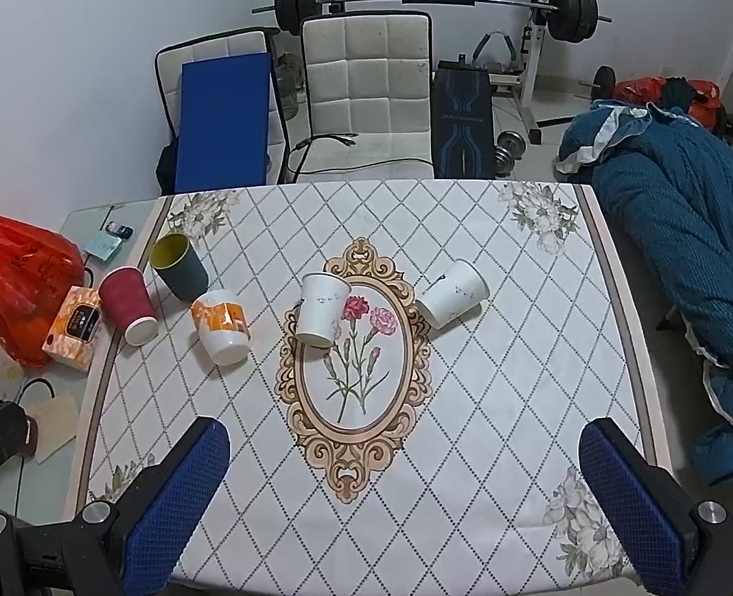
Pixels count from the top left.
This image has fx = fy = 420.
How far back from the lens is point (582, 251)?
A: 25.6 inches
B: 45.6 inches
A: 25.6 inches

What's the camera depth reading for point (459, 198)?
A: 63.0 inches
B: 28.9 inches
B: 28.9 inches

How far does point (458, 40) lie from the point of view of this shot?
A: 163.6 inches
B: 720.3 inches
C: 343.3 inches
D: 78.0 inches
D: 78.0 inches

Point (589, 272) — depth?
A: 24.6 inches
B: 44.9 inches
A: 24.6 inches

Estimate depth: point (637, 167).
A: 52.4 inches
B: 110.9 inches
A: 52.4 inches

